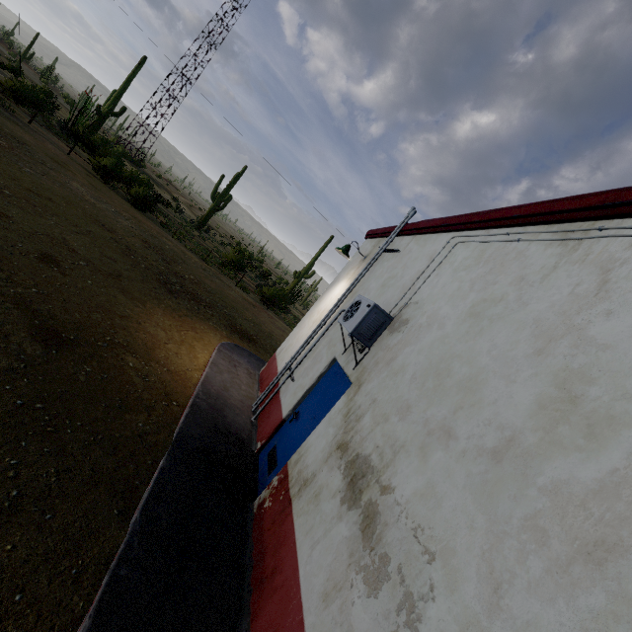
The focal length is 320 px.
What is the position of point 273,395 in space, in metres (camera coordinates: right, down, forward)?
(-0.86, 1.60, 6.34)

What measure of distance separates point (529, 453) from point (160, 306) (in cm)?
825

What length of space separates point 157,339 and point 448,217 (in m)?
5.99

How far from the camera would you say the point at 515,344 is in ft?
8.30

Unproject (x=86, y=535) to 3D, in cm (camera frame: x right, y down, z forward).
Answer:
(-198, 189, 272)

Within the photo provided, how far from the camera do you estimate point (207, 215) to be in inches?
1443

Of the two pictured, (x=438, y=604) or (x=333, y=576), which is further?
(x=333, y=576)

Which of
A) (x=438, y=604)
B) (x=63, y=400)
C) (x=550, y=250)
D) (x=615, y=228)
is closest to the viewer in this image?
(x=438, y=604)

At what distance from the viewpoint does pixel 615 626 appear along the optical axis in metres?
1.28

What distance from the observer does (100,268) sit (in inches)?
299

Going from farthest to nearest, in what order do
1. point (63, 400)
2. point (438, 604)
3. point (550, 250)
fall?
point (63, 400)
point (550, 250)
point (438, 604)

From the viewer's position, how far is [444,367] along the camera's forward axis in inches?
119

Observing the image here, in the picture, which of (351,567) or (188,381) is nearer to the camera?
(351,567)

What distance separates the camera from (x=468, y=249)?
4.02m

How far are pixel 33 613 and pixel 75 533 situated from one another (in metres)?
0.58

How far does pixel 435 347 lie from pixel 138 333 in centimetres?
560

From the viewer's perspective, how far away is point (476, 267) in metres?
3.64

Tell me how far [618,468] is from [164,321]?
7918 mm

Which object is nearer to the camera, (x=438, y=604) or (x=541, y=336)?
(x=438, y=604)

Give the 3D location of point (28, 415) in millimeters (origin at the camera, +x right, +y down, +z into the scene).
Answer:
(-2991, 1031, 3283)

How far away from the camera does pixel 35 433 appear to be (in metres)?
3.17

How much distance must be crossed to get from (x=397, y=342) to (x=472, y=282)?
111 centimetres

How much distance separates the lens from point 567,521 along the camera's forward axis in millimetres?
1601
